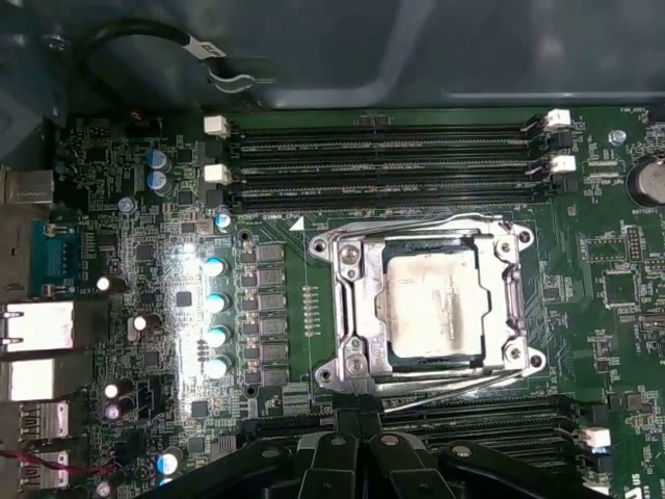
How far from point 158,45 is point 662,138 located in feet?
0.763

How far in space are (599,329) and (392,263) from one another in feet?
0.341

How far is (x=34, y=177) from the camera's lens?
0.502 ft

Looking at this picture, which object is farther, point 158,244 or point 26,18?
point 158,244

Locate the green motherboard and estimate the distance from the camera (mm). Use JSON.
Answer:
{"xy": [282, 406], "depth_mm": 177}

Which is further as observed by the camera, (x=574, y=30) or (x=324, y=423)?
(x=324, y=423)

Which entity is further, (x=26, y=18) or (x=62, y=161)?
(x=62, y=161)

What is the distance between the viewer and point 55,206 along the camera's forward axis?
16.0cm

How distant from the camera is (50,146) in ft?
0.592

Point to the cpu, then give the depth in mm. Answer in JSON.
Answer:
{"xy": [435, 306], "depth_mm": 177}

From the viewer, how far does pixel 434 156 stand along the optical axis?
0.188 meters

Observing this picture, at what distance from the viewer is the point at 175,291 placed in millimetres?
178

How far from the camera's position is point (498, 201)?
18.9cm

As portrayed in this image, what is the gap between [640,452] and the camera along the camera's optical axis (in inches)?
7.32

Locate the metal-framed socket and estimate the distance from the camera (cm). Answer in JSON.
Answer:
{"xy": [343, 313], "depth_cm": 17.9}

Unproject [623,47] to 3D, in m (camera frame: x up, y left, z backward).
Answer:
(0.080, -0.112, -0.156)

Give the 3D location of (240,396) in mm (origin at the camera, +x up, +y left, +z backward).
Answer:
(-60, 39, -176)

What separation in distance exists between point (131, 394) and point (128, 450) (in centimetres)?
2.1

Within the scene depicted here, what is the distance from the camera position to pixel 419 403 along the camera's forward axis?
0.179 metres

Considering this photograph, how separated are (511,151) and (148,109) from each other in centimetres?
16.7
